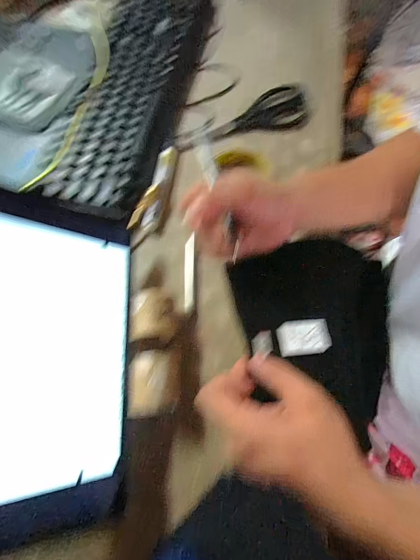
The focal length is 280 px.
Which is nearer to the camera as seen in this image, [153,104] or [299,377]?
[299,377]

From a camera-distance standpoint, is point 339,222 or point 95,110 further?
point 95,110

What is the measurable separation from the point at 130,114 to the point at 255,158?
0.562 feet

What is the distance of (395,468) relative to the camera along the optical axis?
372 millimetres

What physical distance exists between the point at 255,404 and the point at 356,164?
255 mm

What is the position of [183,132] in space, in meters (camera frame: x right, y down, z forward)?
(-0.035, -0.202, 0.378)

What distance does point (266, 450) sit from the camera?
183 mm

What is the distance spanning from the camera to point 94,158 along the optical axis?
1.104 ft

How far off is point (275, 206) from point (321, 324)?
11.2 centimetres

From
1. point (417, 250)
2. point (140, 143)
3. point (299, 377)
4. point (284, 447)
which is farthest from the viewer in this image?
point (140, 143)

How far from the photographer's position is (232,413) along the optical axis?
0.618 ft

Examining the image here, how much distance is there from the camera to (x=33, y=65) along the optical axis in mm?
419

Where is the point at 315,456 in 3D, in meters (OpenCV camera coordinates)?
(0.067, 0.112, 0.174)

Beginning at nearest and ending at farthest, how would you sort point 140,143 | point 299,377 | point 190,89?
point 299,377
point 140,143
point 190,89

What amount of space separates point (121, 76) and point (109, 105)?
0.169ft

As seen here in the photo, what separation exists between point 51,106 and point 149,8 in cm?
22.4

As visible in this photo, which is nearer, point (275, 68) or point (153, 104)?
point (153, 104)

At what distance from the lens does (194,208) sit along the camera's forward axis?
0.219 meters

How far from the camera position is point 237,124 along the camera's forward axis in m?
0.375

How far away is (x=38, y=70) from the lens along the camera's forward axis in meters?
0.415

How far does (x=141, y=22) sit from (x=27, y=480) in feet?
1.871

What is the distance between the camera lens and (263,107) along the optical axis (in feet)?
1.254

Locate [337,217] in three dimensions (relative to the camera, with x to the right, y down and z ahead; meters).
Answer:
(0.138, -0.068, 0.295)
